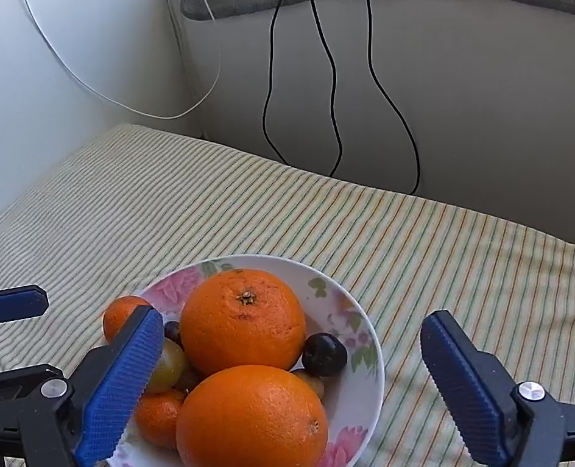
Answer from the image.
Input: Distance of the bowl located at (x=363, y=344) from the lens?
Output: ~0.208 m
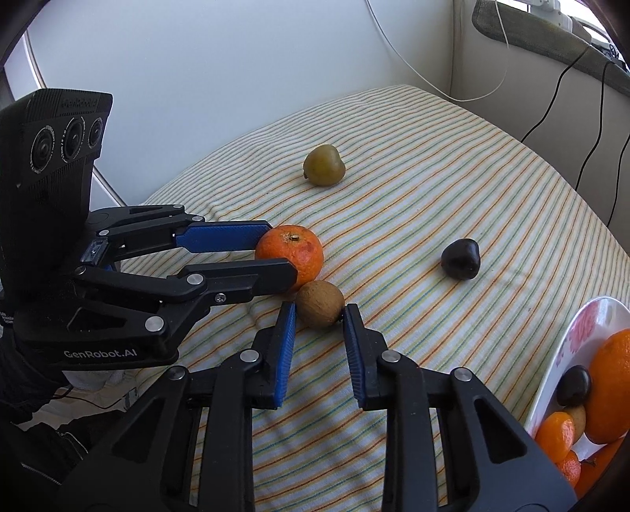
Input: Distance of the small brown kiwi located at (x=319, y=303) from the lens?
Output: ~0.114 m
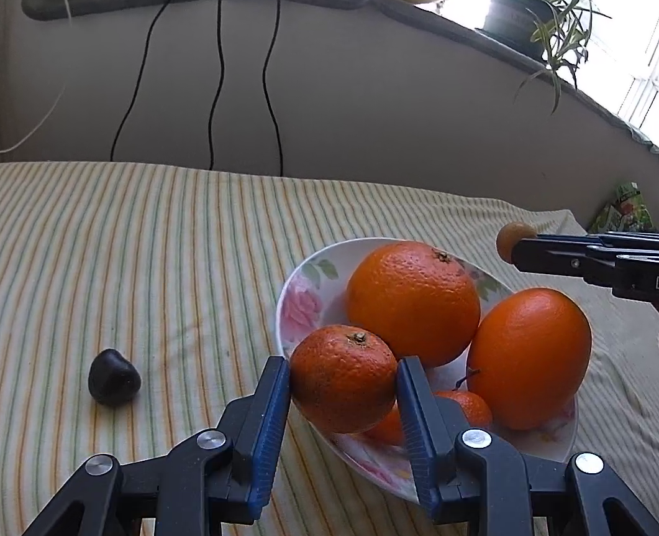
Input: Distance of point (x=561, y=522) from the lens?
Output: ~0.057 m
